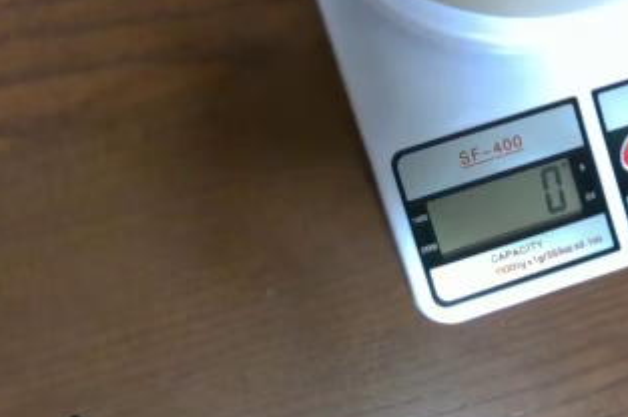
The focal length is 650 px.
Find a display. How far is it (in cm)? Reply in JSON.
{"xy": [522, 201], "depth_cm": 22.3}
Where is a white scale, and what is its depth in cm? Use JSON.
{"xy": [588, 139], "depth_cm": 22.4}
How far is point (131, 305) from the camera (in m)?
0.233
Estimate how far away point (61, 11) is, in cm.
24.0
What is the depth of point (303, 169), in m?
0.239
